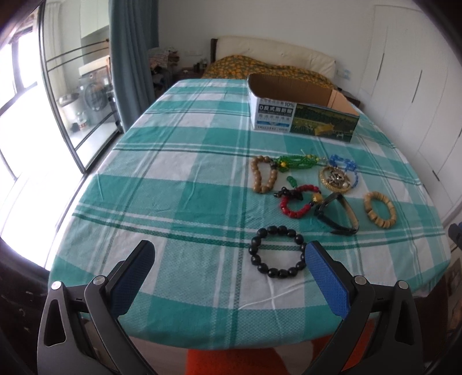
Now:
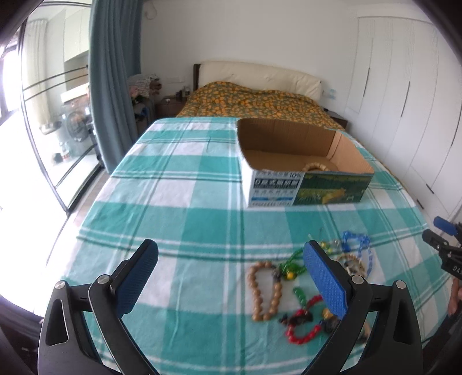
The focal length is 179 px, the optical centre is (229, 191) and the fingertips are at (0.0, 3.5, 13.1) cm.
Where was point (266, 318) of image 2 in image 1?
[264, 190]
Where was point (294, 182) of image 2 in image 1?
[289, 110]
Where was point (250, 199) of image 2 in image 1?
[256, 122]
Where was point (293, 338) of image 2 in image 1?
[286, 210]
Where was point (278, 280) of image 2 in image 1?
[274, 168]
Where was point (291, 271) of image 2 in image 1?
[284, 162]
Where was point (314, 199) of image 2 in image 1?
[307, 129]
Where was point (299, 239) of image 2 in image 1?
[293, 150]
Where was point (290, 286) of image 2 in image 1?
[284, 175]
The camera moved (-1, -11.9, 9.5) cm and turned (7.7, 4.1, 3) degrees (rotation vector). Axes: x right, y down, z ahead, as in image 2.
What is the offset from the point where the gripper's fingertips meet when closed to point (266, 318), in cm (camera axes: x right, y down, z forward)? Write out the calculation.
In image 1: (264, 190)
Lens distortion: too large to triangulate
Depth: about 16.8 cm
Right of the camera: about 4.4 cm
Down from the camera: about 15.0 cm
From the fingertips = (right, down, depth) - fingertips = (4.4, 15.0, 16.8) - (0.0, 3.5, 13.1) = (4.4, 11.5, 3.7) cm
If I closed now, would that point be between the fingertips? no
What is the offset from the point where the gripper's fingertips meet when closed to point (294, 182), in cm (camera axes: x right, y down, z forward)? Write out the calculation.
In image 1: (289, 110)
Lens distortion: too large to triangulate
Depth: about 27.9 cm
Right of the camera: about 10.8 cm
Down from the camera: about -1.5 cm
From the fingertips = (right, down, depth) - fingertips = (10.8, -1.5, 27.9) - (0.0, 3.5, 13.1) = (10.8, -5.0, 14.8) cm
If I closed now, would that point be between the fingertips? no
